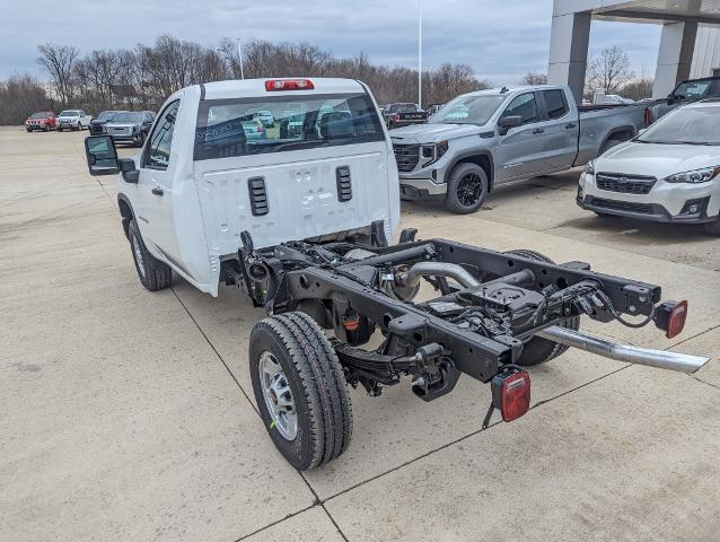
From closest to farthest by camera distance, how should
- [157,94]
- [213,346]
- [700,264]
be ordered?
1. [213,346]
2. [700,264]
3. [157,94]

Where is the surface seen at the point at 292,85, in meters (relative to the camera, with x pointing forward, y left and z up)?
(4.23, 0.53, 1.46)

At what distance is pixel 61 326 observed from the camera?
16.1 ft

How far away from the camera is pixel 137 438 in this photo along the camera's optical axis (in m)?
3.22

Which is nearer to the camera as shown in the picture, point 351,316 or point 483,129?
point 351,316

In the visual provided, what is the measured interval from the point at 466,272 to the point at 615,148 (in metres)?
5.59

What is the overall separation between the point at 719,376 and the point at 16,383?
16.2 ft

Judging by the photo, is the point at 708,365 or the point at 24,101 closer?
the point at 708,365

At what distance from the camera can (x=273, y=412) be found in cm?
302

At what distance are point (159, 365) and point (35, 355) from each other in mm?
1143

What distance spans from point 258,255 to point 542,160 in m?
7.22

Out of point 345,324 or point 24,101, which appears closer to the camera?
point 345,324

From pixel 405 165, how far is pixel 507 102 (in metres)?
2.14

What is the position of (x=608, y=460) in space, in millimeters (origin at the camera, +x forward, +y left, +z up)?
(2848, -1315, -999)

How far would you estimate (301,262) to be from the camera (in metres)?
3.62

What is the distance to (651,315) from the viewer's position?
271cm

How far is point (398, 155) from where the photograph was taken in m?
8.89

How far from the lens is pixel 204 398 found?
143 inches

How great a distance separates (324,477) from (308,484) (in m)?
0.09

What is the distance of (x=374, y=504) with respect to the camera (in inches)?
103

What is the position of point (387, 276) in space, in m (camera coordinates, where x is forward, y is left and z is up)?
(3.48, -0.18, -0.03)

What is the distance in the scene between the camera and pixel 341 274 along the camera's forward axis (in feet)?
10.6

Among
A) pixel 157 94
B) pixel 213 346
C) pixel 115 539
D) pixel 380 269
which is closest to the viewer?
pixel 115 539
